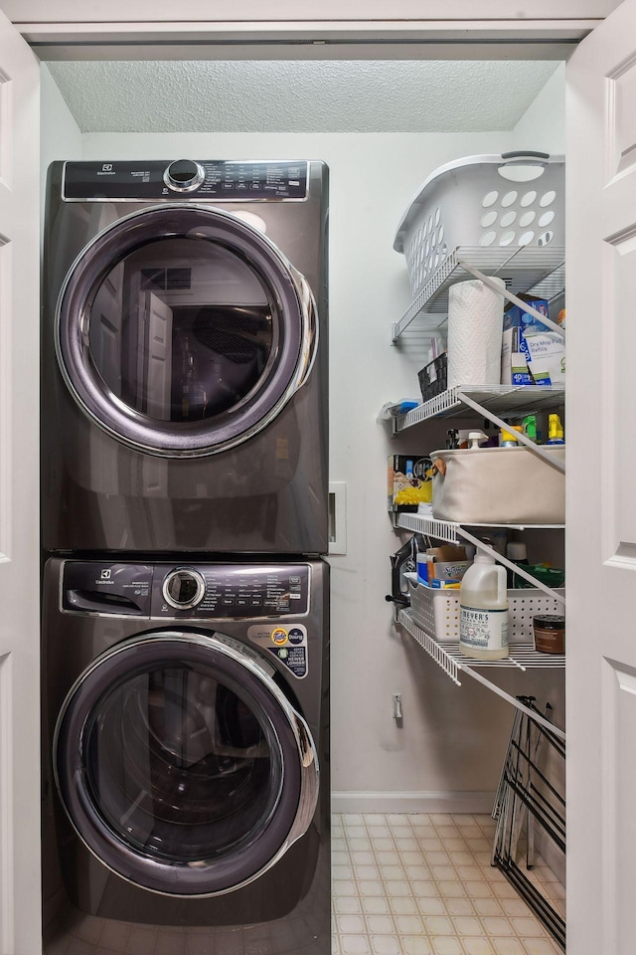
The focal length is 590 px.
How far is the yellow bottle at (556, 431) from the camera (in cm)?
139.6
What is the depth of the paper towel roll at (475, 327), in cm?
143.8
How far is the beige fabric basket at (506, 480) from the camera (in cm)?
138.6
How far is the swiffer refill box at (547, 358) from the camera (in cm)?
145.4
